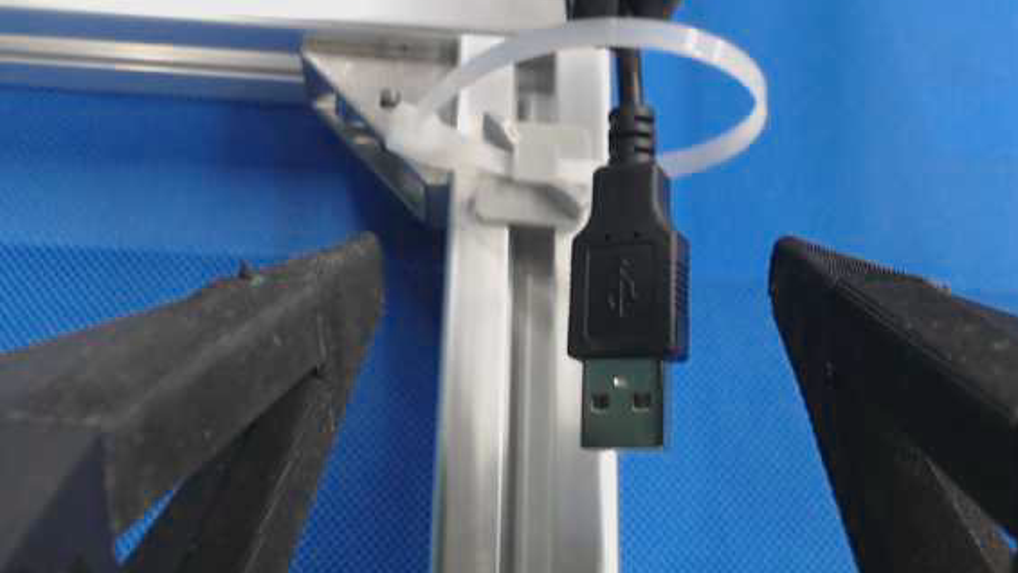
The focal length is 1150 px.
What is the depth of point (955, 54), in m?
0.269
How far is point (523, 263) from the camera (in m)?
0.208
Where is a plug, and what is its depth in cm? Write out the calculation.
Location: (631, 256)
Endpoints: (627, 109), (627, 447)
Span in the image = 447 - 109 = 338 px
Actual span ≈ 4.8 cm
Depth = focal length · actual span / span in the image = 1150 · 4.8 / 338 = 16.3 cm
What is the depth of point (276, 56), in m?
0.227
